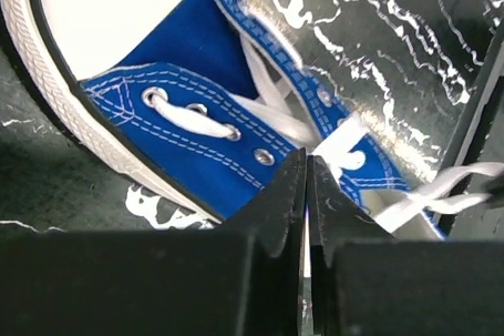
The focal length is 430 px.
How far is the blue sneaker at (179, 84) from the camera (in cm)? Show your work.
True size ≈ 8.5 cm
Endpoints: (104, 161), (252, 11)
Size in the image = √((252 - 104)² + (161 - 11)²) = 211 px
Distance from the camera = focal length × true size / size in the image = 430 × 8.5 / 211 = 17.3 cm
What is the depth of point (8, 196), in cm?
16.9
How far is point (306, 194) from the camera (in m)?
0.106
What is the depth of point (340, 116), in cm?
19.1
